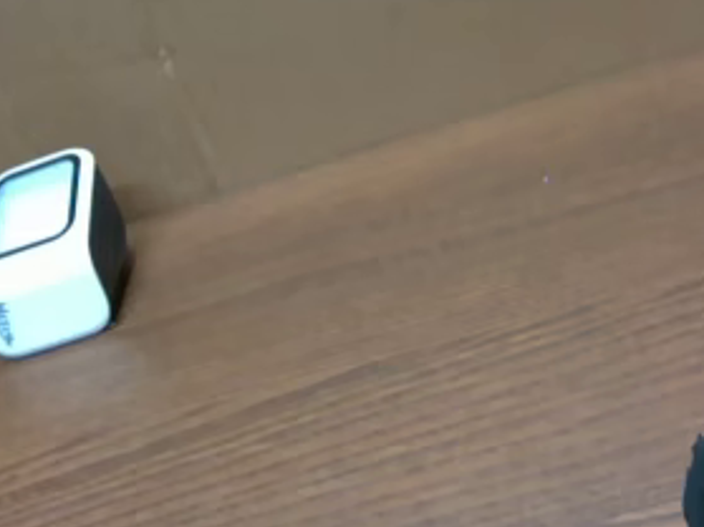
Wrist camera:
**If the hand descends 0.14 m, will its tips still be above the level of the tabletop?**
Yep.

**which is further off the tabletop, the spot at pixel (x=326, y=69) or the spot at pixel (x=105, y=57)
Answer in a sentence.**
The one that's higher is the spot at pixel (x=105, y=57).

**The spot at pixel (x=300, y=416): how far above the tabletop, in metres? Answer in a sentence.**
Measured up from the tabletop, the spot at pixel (x=300, y=416) is at 0.000 m.

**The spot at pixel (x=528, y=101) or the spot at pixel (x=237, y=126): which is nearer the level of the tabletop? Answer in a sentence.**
Of the spot at pixel (x=528, y=101) and the spot at pixel (x=237, y=126), the spot at pixel (x=528, y=101) is lower.

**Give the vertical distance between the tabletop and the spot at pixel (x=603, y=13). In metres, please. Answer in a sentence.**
The spot at pixel (x=603, y=13) is 0.048 m above the tabletop.

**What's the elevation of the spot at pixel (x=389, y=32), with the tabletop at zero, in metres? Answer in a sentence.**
Measured up from the tabletop, the spot at pixel (x=389, y=32) is at 0.084 m.

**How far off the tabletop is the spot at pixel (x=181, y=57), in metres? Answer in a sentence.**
Relative to the tabletop, the height of the spot at pixel (x=181, y=57) is 0.117 m.

